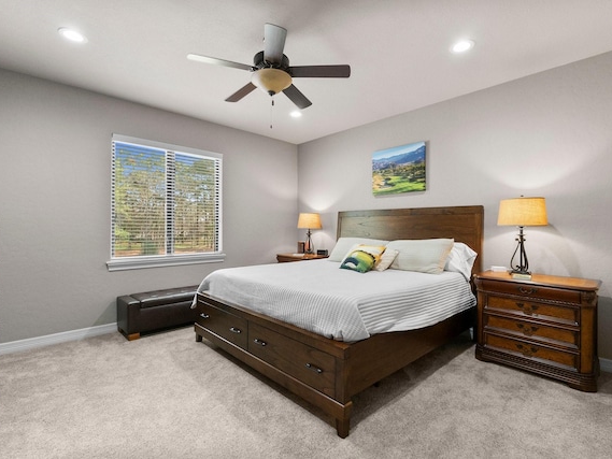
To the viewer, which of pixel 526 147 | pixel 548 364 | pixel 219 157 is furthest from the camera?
pixel 219 157

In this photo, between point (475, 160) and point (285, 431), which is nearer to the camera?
point (285, 431)

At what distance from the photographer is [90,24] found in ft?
7.48

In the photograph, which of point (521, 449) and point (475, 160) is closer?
point (521, 449)

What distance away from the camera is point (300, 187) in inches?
215

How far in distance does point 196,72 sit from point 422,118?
8.54ft

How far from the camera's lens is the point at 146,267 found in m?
3.81

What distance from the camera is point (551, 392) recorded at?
7.06ft

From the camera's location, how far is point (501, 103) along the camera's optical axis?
3114 mm

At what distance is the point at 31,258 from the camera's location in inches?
121

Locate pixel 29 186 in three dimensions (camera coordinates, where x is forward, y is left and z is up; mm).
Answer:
(3068, 2686, 418)

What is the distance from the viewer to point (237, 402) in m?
2.08

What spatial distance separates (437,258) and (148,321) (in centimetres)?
306

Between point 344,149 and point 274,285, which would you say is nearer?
point 274,285

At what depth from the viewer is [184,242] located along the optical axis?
13.7 feet

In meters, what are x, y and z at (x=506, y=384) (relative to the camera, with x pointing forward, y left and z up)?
(2.28, -1.50, -1.16)

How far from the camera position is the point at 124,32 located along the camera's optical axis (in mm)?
2379

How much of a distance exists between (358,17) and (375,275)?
2043mm

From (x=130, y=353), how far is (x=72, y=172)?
1.98m

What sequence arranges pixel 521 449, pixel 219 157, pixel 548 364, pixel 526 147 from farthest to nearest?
pixel 219 157, pixel 526 147, pixel 548 364, pixel 521 449

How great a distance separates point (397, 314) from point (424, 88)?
2.44 meters

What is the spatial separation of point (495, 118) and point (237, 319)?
3230 mm

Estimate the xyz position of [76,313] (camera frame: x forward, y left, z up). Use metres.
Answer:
(3.33, 2.42, -0.89)
